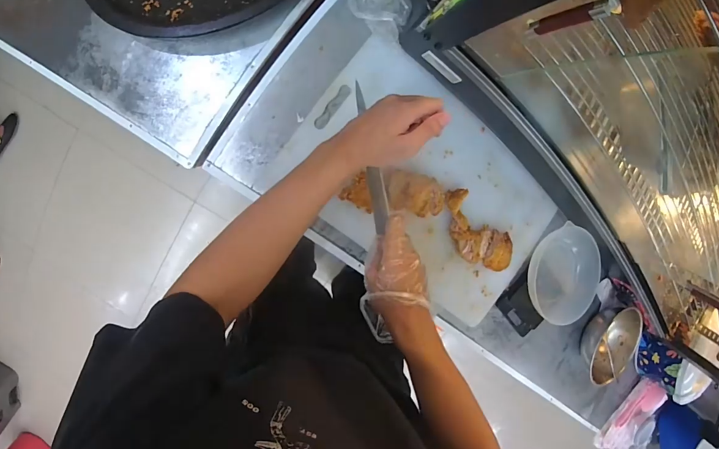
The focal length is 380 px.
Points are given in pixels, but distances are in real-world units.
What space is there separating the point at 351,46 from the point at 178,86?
262mm

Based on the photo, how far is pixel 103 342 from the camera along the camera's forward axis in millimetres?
289

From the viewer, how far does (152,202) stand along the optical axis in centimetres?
125.9

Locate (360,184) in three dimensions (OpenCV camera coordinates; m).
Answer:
(0.002, -0.058, 0.542)

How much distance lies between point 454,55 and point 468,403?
0.418m

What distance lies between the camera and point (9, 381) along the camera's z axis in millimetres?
1233

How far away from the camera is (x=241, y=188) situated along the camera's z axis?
0.543 m

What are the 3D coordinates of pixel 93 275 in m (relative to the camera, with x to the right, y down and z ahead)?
(-1.017, 0.179, 1.182)

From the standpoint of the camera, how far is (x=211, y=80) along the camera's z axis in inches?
19.33

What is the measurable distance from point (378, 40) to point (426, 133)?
7.67 inches

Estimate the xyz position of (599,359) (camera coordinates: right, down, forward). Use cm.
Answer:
(57.4, 29.7, 71.7)

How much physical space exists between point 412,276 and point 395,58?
1.033 feet

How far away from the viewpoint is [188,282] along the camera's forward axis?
342 mm

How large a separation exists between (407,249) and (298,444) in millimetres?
270

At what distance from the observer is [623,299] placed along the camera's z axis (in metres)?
0.655

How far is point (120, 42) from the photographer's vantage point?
0.444 metres

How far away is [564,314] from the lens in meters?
0.637

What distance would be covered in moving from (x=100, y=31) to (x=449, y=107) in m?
0.563
